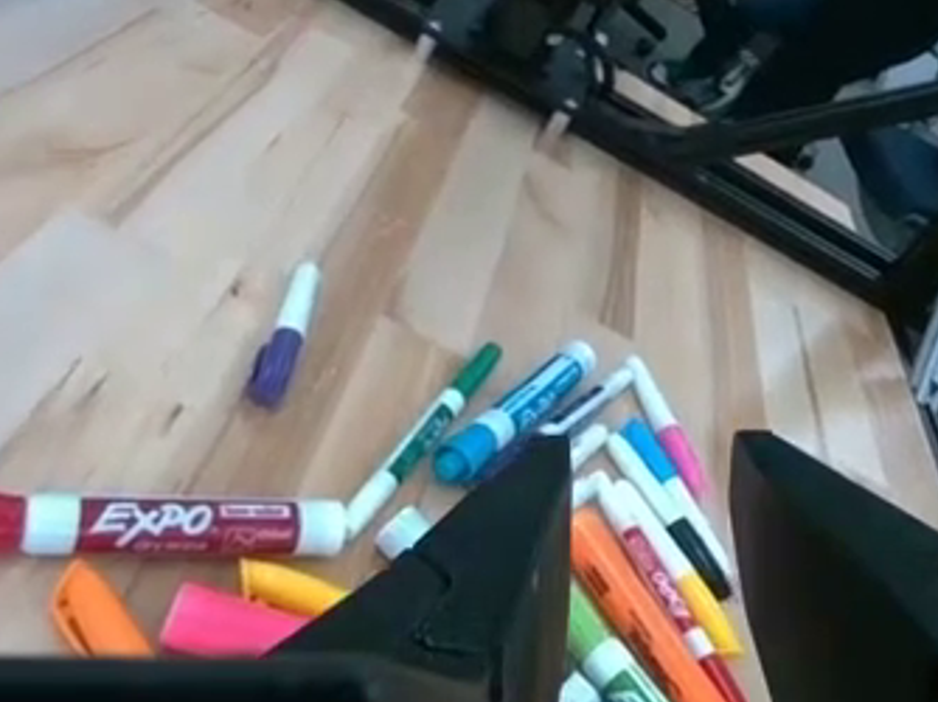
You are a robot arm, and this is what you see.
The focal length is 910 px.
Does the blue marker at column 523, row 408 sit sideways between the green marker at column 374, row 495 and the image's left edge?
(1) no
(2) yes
1
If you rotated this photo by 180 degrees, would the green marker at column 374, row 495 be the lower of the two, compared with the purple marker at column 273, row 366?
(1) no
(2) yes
1
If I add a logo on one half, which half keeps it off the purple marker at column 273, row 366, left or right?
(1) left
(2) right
2
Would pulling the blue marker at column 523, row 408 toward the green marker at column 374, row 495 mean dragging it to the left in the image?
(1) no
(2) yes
2
